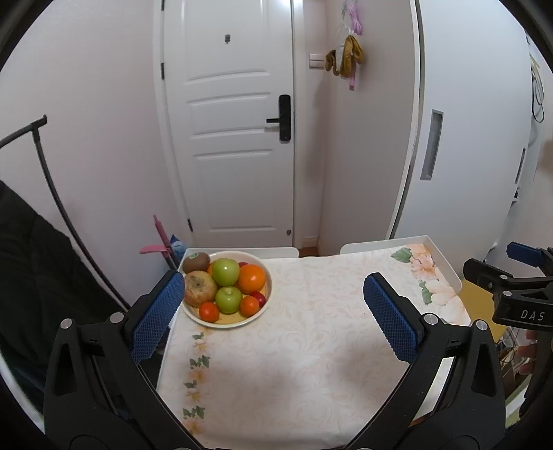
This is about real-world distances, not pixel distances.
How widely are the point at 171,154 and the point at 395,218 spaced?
1245 millimetres

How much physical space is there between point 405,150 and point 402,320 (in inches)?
20.14

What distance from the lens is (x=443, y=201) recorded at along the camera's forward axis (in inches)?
20.72

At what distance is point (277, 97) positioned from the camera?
1057 mm

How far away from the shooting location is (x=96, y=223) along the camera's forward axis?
23.76 inches

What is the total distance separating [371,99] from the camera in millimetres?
577

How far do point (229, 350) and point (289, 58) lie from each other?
125.3 cm

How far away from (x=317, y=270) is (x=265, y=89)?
3.256ft

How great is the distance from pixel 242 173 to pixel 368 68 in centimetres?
94.6

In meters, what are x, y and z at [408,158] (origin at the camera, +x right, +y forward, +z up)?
(0.336, 0.450, 0.136)

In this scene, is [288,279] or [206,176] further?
[206,176]

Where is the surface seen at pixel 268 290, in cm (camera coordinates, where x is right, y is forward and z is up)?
(-1.3, 40.2, -15.6)

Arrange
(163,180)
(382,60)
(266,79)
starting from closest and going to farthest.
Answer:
1. (382,60)
2. (266,79)
3. (163,180)

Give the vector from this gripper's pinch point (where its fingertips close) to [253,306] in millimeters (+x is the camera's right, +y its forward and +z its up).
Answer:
(-38, 214, -131)

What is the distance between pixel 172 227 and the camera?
1305 mm

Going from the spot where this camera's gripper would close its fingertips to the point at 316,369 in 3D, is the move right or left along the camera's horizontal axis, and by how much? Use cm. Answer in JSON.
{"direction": "right", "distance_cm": 6.7}

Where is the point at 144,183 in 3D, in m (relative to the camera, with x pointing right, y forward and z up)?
(-0.693, 0.966, 0.151)

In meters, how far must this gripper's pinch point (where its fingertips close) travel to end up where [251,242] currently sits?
1.486

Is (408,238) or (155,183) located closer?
(408,238)

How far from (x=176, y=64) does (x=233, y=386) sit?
1387 mm

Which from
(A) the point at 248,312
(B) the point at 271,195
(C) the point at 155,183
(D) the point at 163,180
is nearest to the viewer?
(A) the point at 248,312

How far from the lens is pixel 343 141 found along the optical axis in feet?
2.963

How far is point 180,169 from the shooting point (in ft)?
4.103

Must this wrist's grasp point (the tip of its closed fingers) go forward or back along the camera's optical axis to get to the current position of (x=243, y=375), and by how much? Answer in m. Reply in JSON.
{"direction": "forward", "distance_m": 0.136}

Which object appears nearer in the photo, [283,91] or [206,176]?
[283,91]

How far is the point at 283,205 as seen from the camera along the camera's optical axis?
1.428 m

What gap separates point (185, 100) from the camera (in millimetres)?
1028
